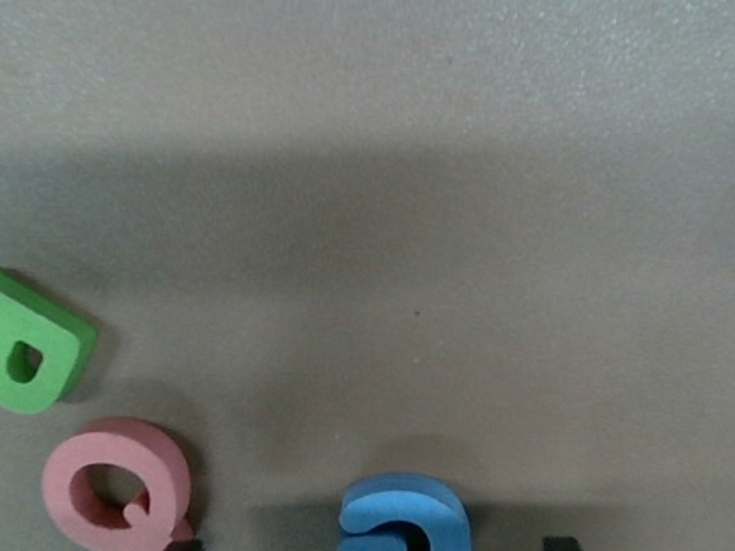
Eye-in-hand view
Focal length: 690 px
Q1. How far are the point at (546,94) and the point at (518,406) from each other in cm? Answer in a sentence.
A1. Measured point to point, the point at (546,94) and the point at (518,406) are 6.7 cm apart.

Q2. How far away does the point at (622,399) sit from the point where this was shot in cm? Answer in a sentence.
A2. The scene depth at the point at (622,399) is 14.7 cm.

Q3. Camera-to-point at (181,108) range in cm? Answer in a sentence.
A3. The estimated depth of the point at (181,108) from the camera is 14.5 cm.

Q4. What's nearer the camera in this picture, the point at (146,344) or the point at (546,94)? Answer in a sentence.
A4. Comparing how far the point at (146,344) and the point at (546,94) are from the camera, the nearer is the point at (546,94).

